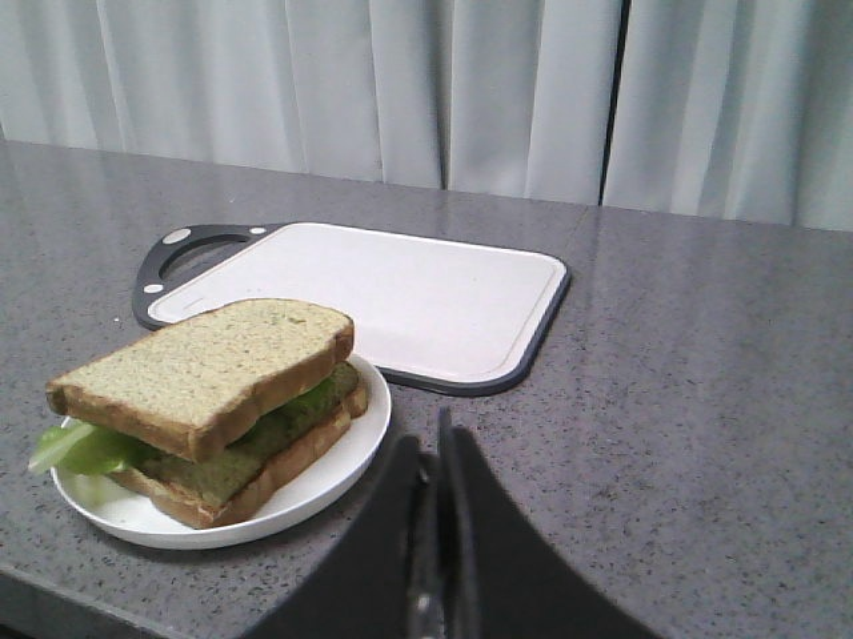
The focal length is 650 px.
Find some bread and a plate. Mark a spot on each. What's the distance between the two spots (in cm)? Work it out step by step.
Bread: pixel (193, 385), depth ~ 32.0 cm
Plate: pixel (120, 511), depth ~ 33.3 cm
Difference across the image ~ 7.7 cm
Depth difference = 33.3 - 32.0 = 1.3 cm
Distance = sqrt(difference across the image**2 + depth difference**2) = sqrt(7.7**2 + 1.3**2) = 7.8 cm
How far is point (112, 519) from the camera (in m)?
0.327
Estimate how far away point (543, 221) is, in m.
0.727
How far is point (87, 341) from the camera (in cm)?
49.7
